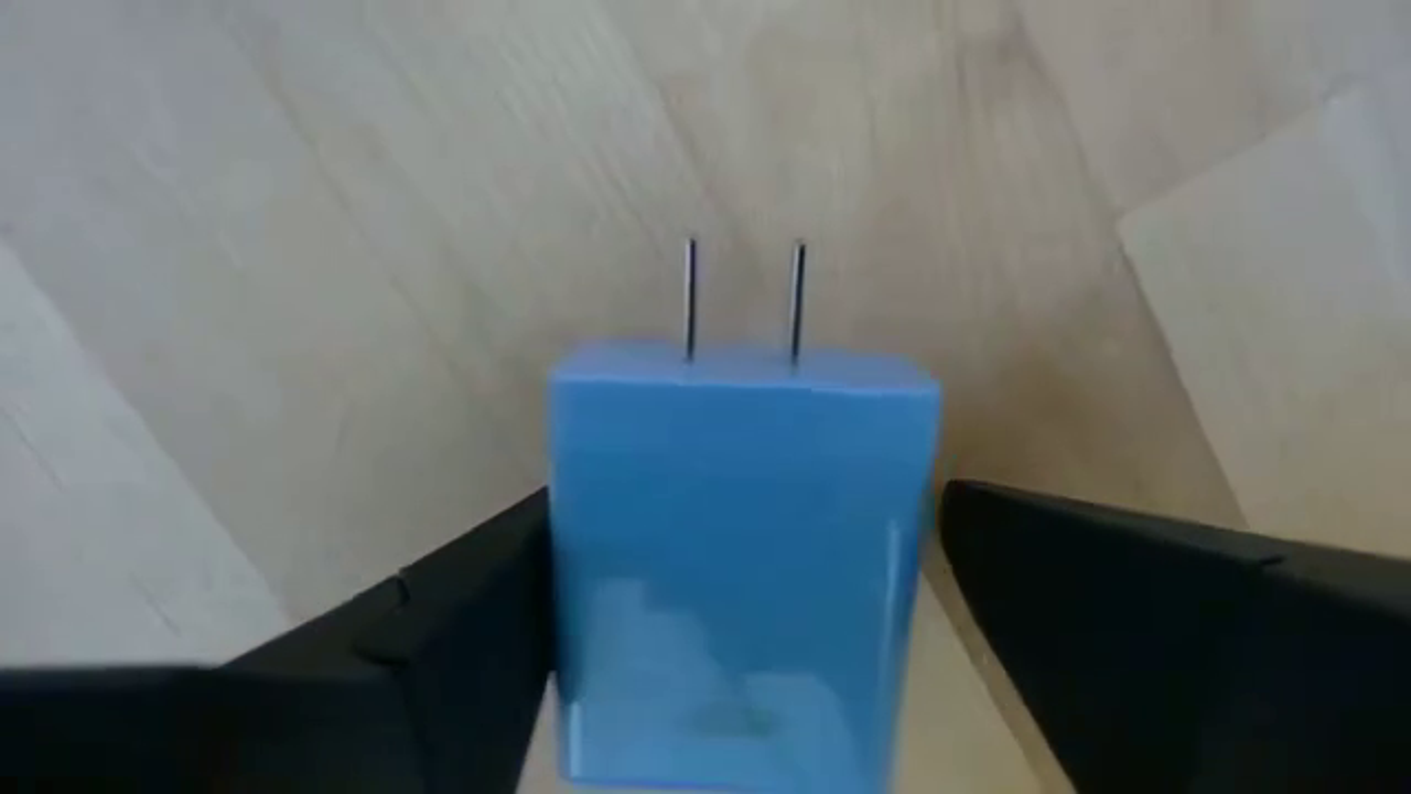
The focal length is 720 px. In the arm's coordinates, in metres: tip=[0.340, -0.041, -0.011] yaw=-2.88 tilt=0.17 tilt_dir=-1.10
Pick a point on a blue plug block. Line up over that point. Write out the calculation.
Blue plug block: pixel (741, 477)
Going straight down, the gripper lands at: (770, 516)
Offset right in the picture: about -0.006 m
Offset up in the picture: about 0.014 m
Picture right, in the arm's axes = (cos(yaw), sin(yaw)) = (cos(-2.88), sin(-2.88)) = (-0.966, -0.259)
Picture up, in the arm's axes = (-sin(yaw), cos(yaw)) = (0.259, -0.966)
Move = offset right * picture right + offset up * picture up = -0.006 * (-0.966, -0.259) + 0.014 * (0.259, -0.966) = (0.009, -0.012) m
Goal = tip + move = (0.340, -0.041) + (0.009, -0.012) = (0.349, -0.053) m
Length of the move = sqrt(0.009^2 + (-0.012)^2) = 0.015 m
Already lined up (within 0.02 m)? 0.015 < 0.02, so yes
